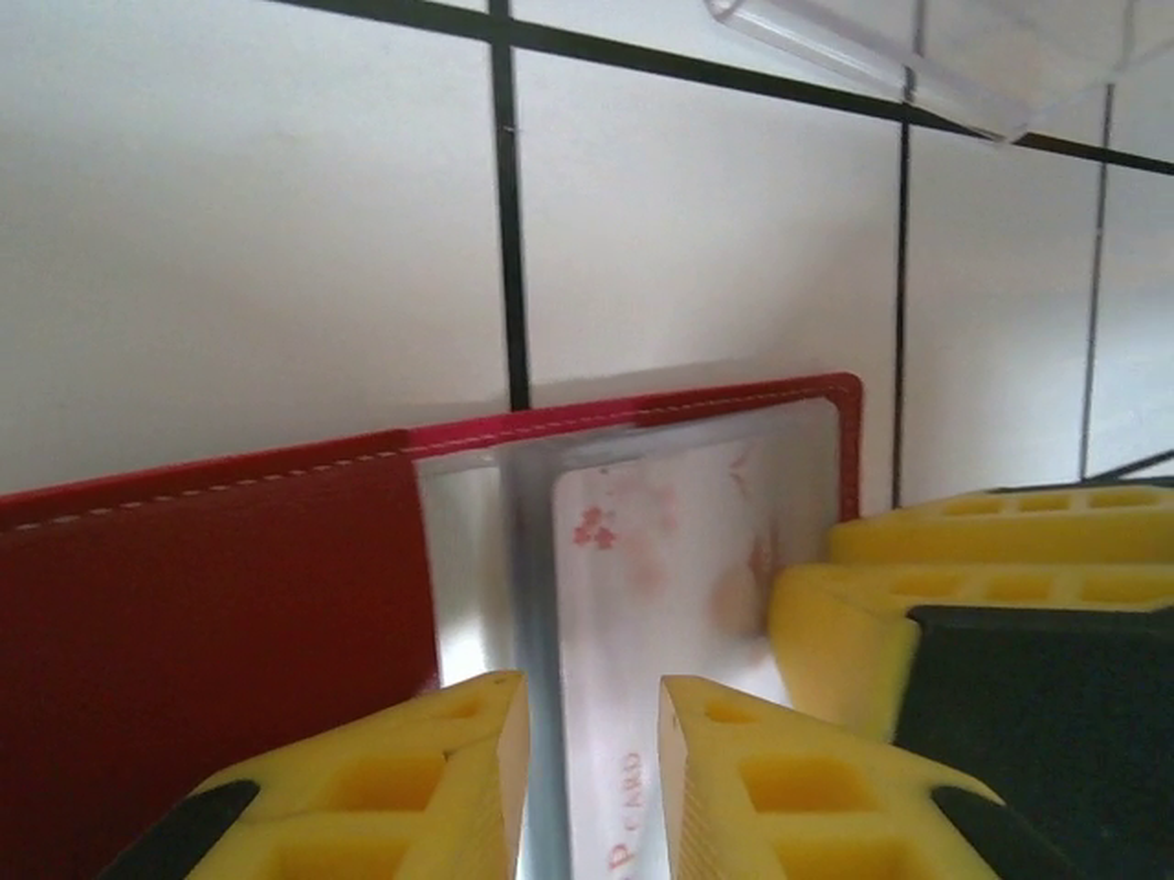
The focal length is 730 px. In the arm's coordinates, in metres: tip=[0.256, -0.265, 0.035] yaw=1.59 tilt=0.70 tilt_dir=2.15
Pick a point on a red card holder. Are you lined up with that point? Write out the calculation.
Red card holder: at (210, 613)
Spot straight below the gripper: (518, 658)
Error right in the image ≈ -0.042 m
Error up in the image ≈ 0.015 m
Image right, in the arm's axes = (cos(yaw), sin(yaw)) = (cos(1.59), sin(1.59)) = (-0.019, 1.000)
Image up, in the arm's axes = (-sin(yaw), cos(yaw)) = (-1.000, -0.019)
Move = error right × image right + error up × image up = -0.042 × (-0.019, 1.000) + 0.015 × (-1.000, -0.019) = (-0.014, -0.042) m
Goal = tip + move = (0.256, -0.265) + (-0.014, -0.042) = (0.242, -0.307) m
Distance to move = √((-0.014)² + (-0.042)²) = 0.044 m
Lined up (within 0.02 m)? 0.044 ≥ 0.02, so no
